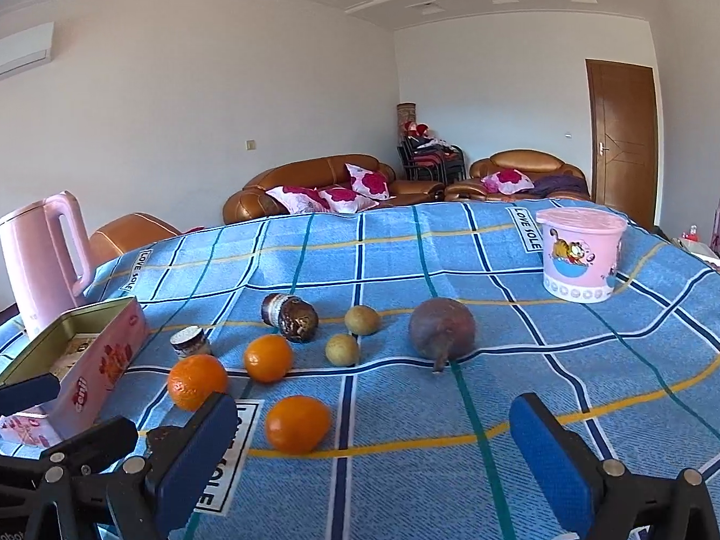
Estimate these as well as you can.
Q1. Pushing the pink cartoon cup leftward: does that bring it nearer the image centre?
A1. yes

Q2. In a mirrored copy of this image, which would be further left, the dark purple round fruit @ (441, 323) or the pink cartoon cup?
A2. the pink cartoon cup

